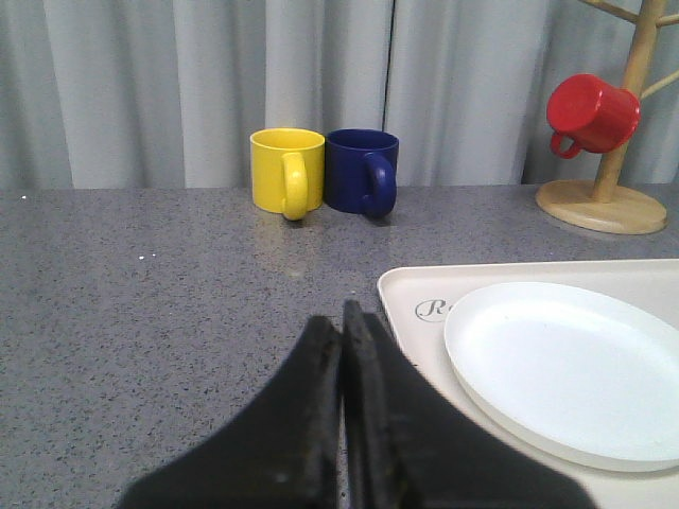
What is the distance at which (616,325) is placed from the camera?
425mm

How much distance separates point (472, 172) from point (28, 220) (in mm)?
553

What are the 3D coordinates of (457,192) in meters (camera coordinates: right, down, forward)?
(0.159, -0.052, 0.707)

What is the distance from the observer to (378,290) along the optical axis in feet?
1.492

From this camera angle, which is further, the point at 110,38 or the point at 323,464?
the point at 110,38

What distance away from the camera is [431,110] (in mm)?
682

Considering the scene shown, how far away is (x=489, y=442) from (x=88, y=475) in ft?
0.966

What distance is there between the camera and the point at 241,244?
54.5 centimetres

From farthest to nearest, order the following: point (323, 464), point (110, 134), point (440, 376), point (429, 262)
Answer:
point (110, 134) → point (429, 262) → point (440, 376) → point (323, 464)

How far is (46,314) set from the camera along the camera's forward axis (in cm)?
42.3

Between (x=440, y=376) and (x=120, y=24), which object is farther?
(x=120, y=24)

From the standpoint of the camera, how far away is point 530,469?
2.45 inches

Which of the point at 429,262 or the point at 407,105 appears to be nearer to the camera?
the point at 429,262

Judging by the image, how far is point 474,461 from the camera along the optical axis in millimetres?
64

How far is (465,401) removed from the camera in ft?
1.163

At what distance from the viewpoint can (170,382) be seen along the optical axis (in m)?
0.357

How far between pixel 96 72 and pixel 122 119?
0.060 meters

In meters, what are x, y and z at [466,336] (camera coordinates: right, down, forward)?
(0.099, 0.083, 0.411)

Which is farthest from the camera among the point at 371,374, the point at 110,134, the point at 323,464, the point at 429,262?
the point at 110,134

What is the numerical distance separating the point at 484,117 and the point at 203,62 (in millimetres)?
362

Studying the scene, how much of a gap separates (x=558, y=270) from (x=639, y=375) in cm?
14.8

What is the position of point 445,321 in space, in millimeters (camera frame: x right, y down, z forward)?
(87, 76, 436)

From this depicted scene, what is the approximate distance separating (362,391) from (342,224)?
51.1 centimetres
